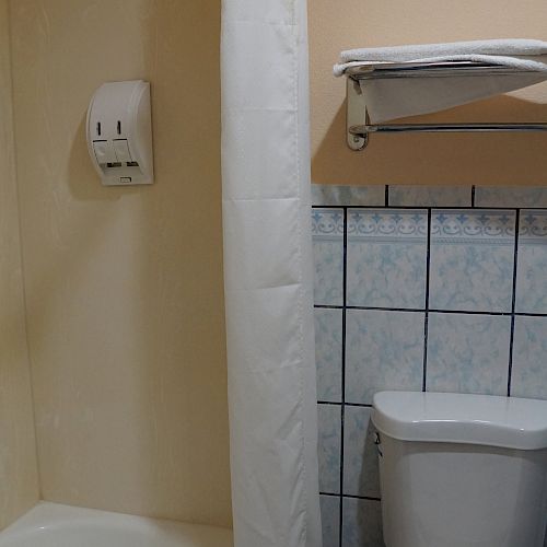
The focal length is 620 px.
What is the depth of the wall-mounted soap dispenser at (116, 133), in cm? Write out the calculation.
Edge pixels: (117, 81), (121, 185)
Real size: about 22.1 cm
Size in the image = sqrt((121 - 117)^2 + (185 - 81)^2) = 104 px
Depth = focal length * real size / size in the image = 620 * 22.1 / 104 = 131.8 cm
